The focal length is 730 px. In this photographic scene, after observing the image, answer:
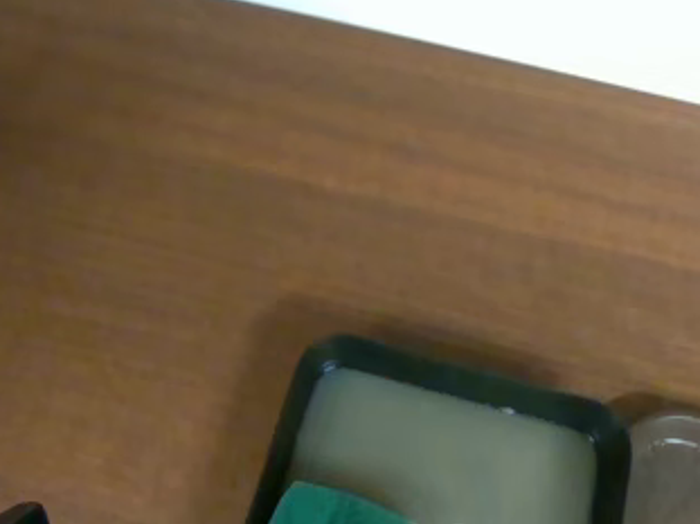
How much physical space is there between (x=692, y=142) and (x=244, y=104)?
33.5cm

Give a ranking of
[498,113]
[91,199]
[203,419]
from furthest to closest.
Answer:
[498,113] > [91,199] > [203,419]

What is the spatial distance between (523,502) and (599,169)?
0.250m

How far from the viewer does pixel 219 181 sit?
1.673ft

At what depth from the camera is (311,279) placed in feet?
1.557

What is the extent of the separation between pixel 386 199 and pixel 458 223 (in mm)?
52

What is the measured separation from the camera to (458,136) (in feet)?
1.747

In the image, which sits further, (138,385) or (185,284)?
(185,284)

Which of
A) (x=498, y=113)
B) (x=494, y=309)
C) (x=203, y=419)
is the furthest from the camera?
(x=498, y=113)

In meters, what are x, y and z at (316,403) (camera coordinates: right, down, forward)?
(-0.019, 0.083, 0.429)

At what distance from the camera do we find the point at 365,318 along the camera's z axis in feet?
1.515

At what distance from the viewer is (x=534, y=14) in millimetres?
526

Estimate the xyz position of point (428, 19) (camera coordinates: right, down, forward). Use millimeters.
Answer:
(61, -185, 558)

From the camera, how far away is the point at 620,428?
39.8 cm

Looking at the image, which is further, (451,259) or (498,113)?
(498,113)

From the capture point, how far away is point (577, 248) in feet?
1.600

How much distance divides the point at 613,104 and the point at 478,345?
0.764 feet

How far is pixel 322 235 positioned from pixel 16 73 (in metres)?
0.259

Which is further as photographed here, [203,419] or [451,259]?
[451,259]

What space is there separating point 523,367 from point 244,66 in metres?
0.305

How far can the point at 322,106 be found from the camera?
0.543 metres

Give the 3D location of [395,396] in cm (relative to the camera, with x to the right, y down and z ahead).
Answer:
(2.7, 8.0, 43.1)

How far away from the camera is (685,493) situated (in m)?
0.406
